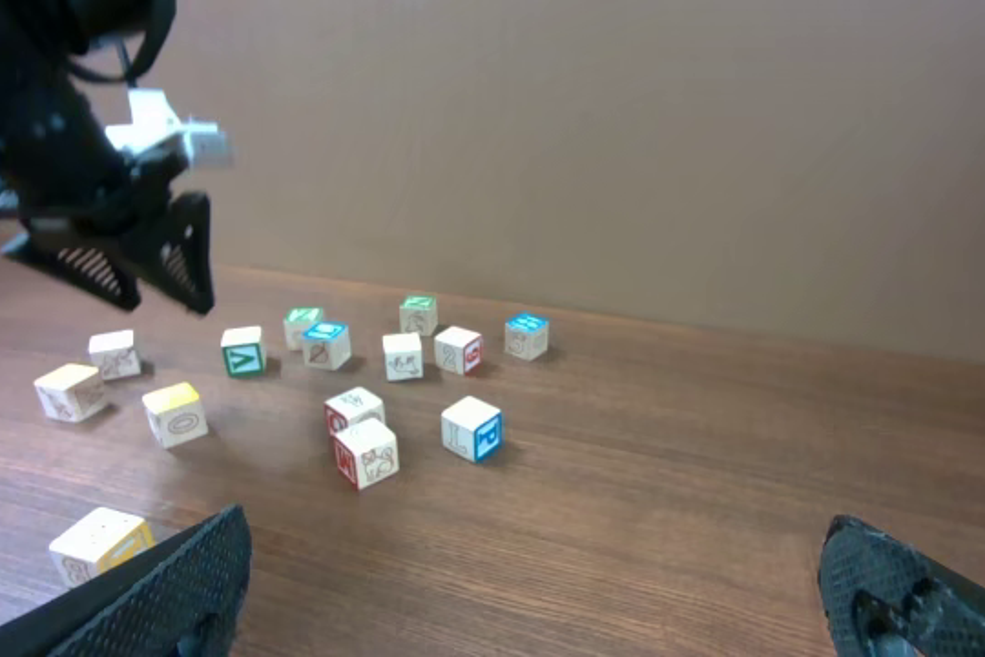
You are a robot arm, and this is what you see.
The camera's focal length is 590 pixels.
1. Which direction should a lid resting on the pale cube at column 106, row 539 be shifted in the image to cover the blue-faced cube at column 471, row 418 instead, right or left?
Right
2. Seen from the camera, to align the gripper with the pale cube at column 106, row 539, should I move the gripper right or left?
Left
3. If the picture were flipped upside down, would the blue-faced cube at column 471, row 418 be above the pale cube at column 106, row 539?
No
